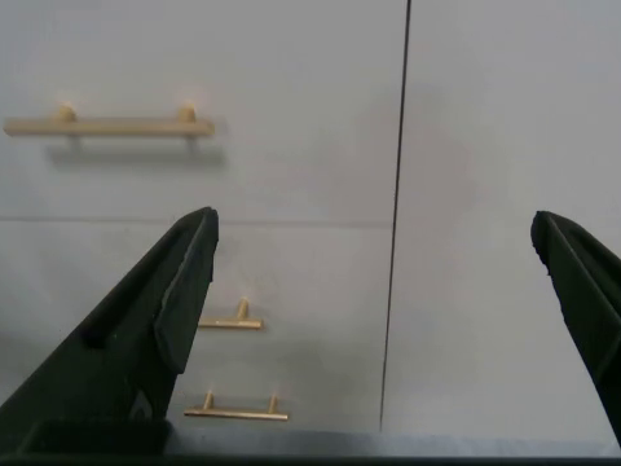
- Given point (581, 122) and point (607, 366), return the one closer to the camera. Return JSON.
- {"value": "point (607, 366)"}
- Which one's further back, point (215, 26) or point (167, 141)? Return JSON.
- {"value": "point (167, 141)"}
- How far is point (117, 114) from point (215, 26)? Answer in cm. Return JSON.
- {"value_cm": 9.7}
